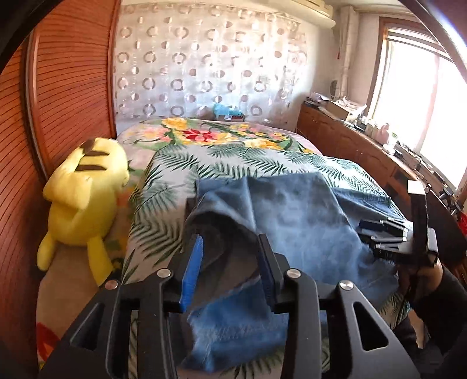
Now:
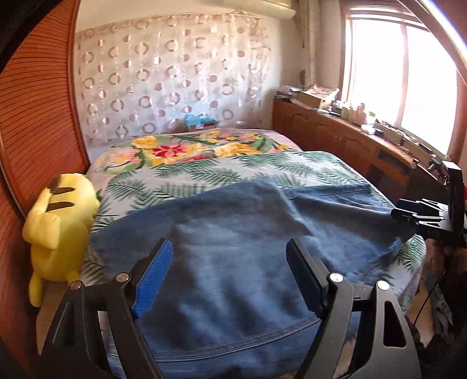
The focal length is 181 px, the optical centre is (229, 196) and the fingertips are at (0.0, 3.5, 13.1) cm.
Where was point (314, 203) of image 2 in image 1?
[350, 203]
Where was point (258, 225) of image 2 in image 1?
[313, 212]
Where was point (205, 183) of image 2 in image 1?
[257, 168]
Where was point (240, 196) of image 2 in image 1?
[300, 186]
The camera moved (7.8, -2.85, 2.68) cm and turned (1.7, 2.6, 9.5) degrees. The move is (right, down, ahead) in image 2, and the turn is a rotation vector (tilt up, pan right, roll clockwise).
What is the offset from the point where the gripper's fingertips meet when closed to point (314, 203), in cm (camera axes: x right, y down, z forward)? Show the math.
Same point in image 1: (350, 203)
Lens distortion: too large to triangulate
Depth ≈ 28.0 cm
Right of the camera ≈ 14.4 cm
Down from the camera ≈ 1.2 cm
Offset = (right, down, depth) - fingertips = (14.4, 1.2, 28.0) - (0.0, 3.5, 13.1) = (14.4, -2.3, 14.9) cm
Between the fingers? no
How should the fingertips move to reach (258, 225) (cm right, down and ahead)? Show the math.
Same point in image 1: (313, 212)
Lens distortion: too large to triangulate
Depth ≈ 22.3 cm
Right of the camera = (x - centre x) · depth / focal length = (258 - 229) · 22.3 / 181 = 3.6 cm
Down from the camera = (y - centre y) · depth / focal length = (225 - 196) · 22.3 / 181 = 3.6 cm
Offset = (right, down, depth) - fingertips = (3.6, 3.6, 22.3) - (0.0, 3.5, 13.1) = (3.6, 0.1, 9.2) cm
Between the fingers? no
